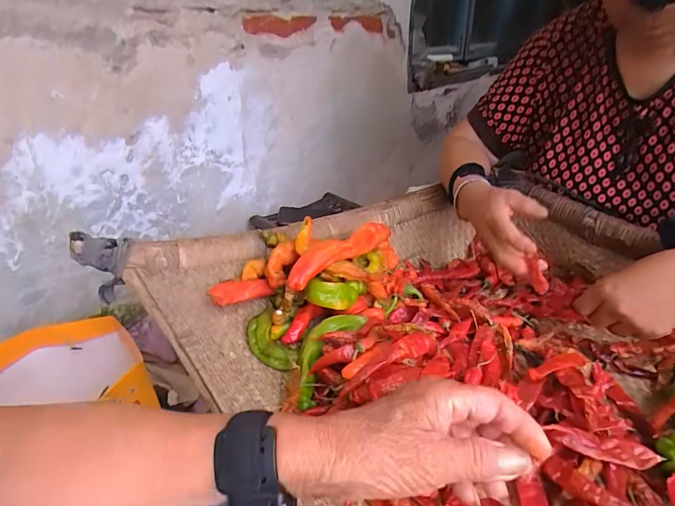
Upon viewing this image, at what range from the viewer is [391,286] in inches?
22.07

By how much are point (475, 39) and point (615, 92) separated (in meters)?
1.013

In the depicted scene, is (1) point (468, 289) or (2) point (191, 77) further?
(2) point (191, 77)

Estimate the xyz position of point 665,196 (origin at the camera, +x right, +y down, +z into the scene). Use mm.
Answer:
(439, -75, 548)

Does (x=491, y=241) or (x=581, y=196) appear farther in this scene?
(x=581, y=196)

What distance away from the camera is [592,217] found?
22.69 inches

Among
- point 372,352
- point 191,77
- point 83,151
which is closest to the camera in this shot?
point 372,352

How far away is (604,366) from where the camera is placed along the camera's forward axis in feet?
1.464

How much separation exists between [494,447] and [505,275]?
395mm

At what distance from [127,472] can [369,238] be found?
0.338 meters

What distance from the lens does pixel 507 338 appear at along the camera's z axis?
1.451 ft

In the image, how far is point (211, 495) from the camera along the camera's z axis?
0.782ft

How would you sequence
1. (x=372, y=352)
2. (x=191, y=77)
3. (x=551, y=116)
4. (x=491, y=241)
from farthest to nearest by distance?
(x=191, y=77) → (x=551, y=116) → (x=491, y=241) → (x=372, y=352)

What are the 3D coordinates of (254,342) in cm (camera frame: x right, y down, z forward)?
(-9.4, 10.1, 46.1)

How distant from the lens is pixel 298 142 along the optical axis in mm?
1005

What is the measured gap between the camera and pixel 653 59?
525 millimetres

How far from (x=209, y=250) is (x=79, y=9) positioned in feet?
1.547

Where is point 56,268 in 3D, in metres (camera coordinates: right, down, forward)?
(-0.494, 0.027, 0.722)

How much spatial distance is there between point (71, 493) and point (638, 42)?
739mm

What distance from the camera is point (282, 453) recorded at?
225mm

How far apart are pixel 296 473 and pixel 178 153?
0.747m

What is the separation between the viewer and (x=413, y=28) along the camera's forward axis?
999 mm
